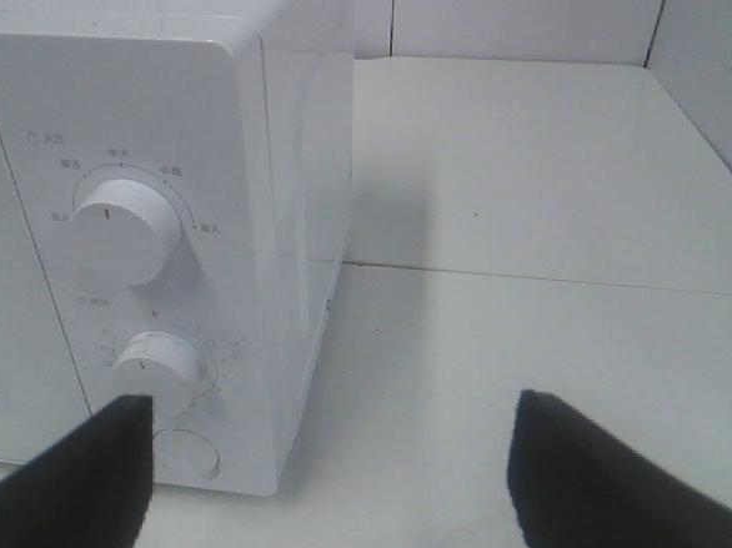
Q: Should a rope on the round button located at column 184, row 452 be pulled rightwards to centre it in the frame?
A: Yes.
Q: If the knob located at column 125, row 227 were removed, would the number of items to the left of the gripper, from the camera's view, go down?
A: Yes.
